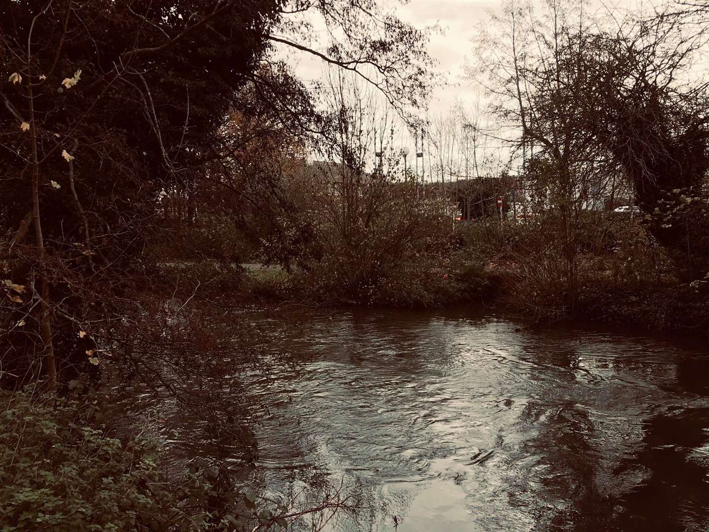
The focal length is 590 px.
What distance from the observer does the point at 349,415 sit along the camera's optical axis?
26.9ft

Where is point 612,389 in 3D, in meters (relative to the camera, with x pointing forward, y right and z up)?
(9.25, 4.07, -1.95)

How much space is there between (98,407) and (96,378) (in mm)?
2877

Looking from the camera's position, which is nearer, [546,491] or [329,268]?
[546,491]

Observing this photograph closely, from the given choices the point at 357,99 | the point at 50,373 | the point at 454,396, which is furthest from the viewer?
the point at 357,99

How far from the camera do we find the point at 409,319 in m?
16.0

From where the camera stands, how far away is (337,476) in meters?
6.27

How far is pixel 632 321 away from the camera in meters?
14.1

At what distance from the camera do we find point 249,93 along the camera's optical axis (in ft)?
34.0

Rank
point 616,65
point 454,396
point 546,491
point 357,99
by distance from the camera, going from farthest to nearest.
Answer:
1. point 357,99
2. point 616,65
3. point 454,396
4. point 546,491

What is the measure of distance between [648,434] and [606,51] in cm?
742

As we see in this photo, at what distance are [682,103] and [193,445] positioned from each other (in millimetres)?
10818

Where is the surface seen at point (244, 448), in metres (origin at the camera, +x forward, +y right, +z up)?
(5.85, -1.09, -1.81)

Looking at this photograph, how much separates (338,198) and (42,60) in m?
11.4

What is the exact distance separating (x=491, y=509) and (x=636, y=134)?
870 centimetres

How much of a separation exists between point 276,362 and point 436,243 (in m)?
9.11

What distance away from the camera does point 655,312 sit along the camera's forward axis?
13508 mm

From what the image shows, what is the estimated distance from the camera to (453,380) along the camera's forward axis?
9.95 meters

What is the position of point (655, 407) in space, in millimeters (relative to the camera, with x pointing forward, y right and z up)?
(8391, 4309, -2019)

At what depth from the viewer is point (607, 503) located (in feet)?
18.3

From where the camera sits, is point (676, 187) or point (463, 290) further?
point (463, 290)

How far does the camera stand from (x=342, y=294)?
17.6 meters

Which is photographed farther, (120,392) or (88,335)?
(120,392)
